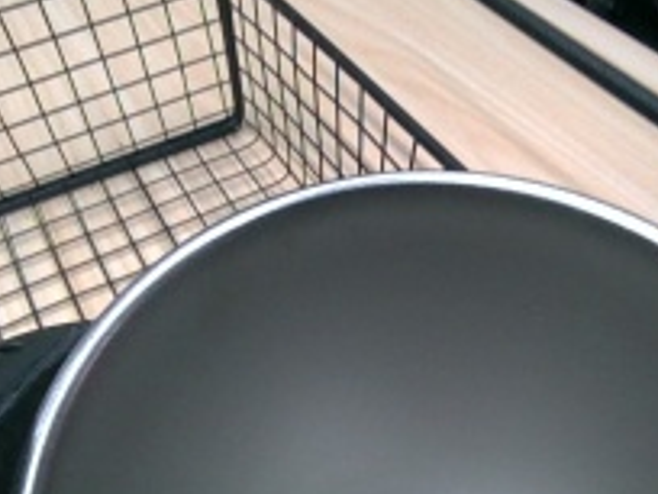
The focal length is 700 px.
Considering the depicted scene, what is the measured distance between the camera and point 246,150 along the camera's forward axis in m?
0.29

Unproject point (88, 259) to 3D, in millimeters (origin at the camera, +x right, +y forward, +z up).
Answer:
(-83, 245, -5)

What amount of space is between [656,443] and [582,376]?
11 millimetres

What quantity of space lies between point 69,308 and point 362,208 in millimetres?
177

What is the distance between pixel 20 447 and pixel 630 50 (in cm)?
33.2

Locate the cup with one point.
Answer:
(478, 443)

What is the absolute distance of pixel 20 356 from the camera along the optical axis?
0.07m

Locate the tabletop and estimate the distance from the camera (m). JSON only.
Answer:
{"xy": [511, 88], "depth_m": 0.311}

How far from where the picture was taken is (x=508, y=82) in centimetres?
31.5

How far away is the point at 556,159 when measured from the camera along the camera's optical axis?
277mm

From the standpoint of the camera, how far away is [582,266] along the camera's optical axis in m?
0.08

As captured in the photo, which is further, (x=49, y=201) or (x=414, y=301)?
(x=49, y=201)

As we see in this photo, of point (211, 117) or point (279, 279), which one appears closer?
point (279, 279)

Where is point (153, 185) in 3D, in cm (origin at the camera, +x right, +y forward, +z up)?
(-6.7, 27.4, 2.3)

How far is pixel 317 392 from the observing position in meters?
0.09

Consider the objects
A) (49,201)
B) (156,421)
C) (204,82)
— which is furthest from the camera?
(204,82)

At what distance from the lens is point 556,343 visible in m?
0.08

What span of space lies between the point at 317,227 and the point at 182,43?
0.956 ft

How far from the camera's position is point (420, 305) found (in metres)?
0.09
